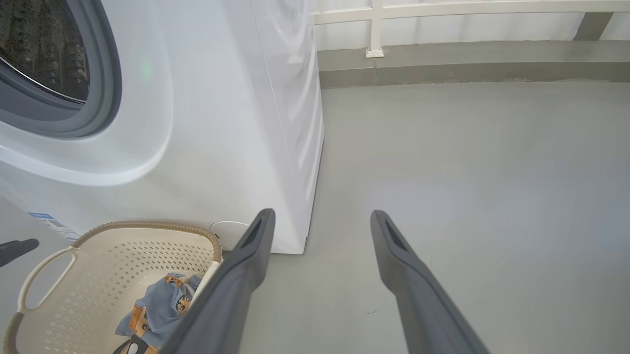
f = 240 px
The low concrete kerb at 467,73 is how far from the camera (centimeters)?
84.8 centimeters
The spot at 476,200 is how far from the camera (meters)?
0.515 meters
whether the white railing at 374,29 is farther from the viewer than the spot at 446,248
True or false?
true
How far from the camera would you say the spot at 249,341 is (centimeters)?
38.5 centimeters
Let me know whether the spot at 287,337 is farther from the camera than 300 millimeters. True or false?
true
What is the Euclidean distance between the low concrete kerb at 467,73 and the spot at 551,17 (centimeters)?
42.4 centimeters
